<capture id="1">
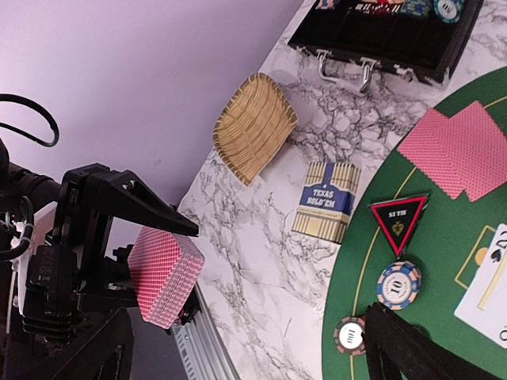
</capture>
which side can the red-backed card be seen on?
right
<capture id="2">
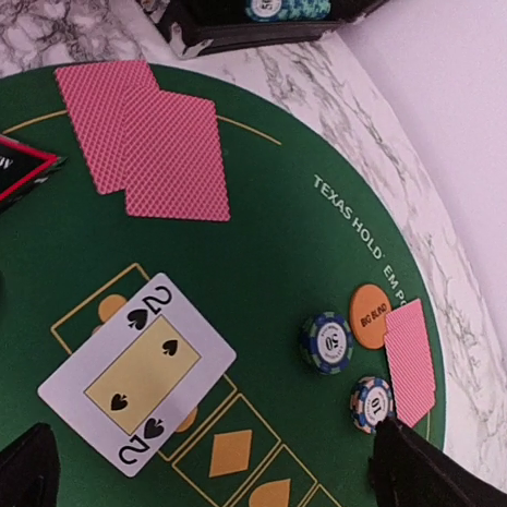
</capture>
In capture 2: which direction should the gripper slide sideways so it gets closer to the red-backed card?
left
